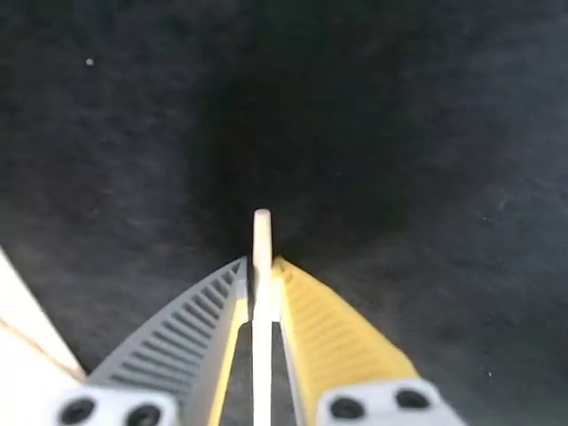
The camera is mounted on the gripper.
The distance between the camera and the single chopstick at (x=262, y=233) comes out to 12.2cm.
The 3D distance between the black tabletop at (x=426, y=106) and the spot at (x=366, y=120) comes to 1.5cm.
From the look of it, the black tabletop at (x=426, y=106) is 10.5cm from the camera.
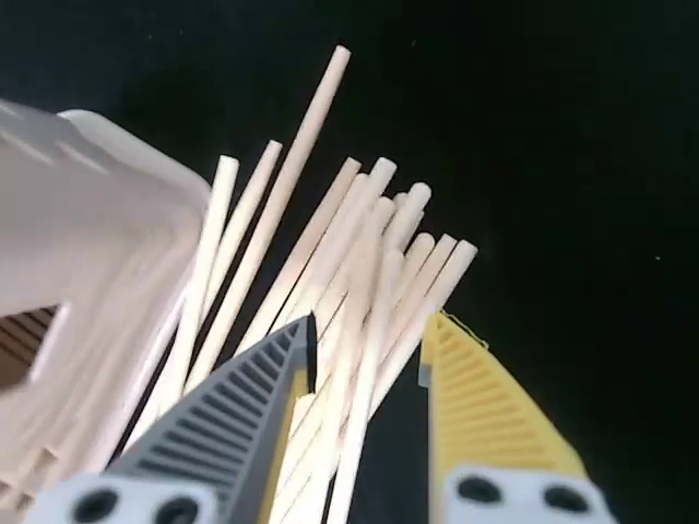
The distance between the camera and the basket at (x=76, y=241) comes out to 10.6cm.
The 3D distance between the spot at (x=357, y=250) and the basket at (x=76, y=241) comes to 7.2cm.
From the look of it, the spot at (x=637, y=32) is 12.9cm from the camera.
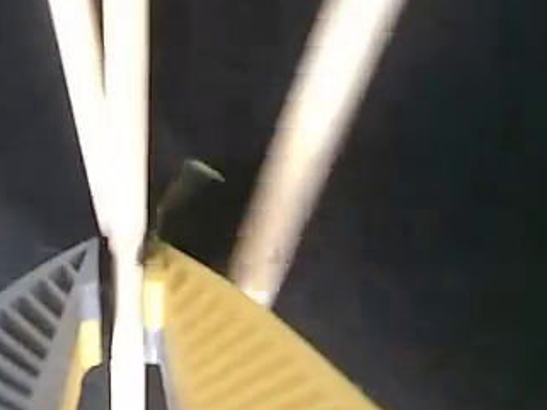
The distance between the camera and the held chopstick at (x=123, y=2) comes out to 9.9cm.
The 3D distance between the spot at (x=387, y=114) and the held chopstick at (x=123, y=2) comes to 4.1cm.
From the look of it, the spot at (x=4, y=126) is 10.7cm from the camera.
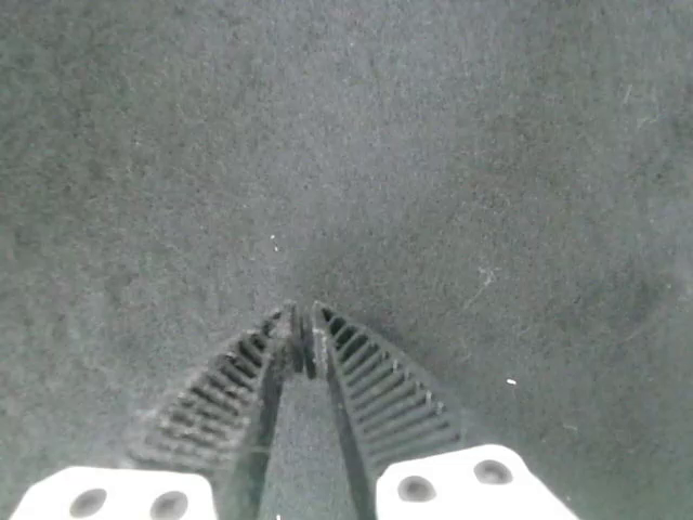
The distance between the camera and the black cloth at (x=487, y=163) comes out to 13.4cm.
The 3D distance between the black cloth at (x=487, y=163) and the spot at (x=286, y=319) comes to 6.8cm.
From the look of it, the spot at (x=122, y=404) is 12.9cm from the camera.
